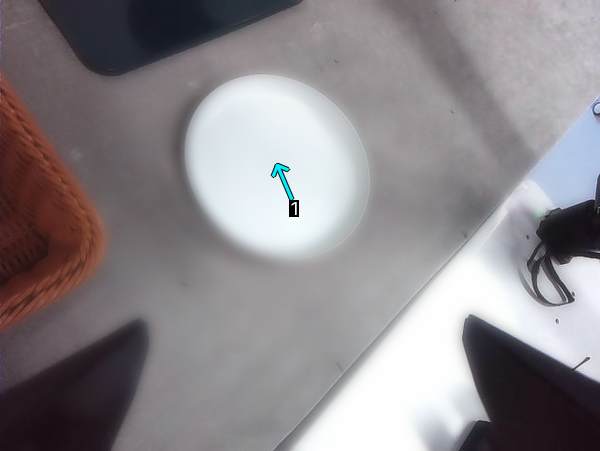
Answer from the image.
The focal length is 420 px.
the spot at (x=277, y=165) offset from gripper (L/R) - 3 cm to the left
